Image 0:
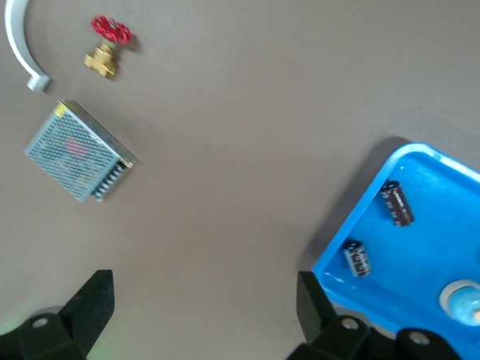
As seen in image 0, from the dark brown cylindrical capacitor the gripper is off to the left.
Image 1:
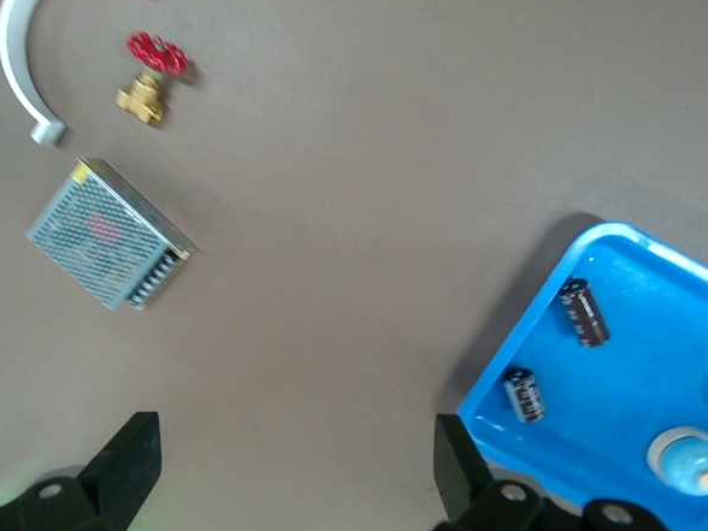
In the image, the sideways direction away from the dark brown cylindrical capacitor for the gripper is left.
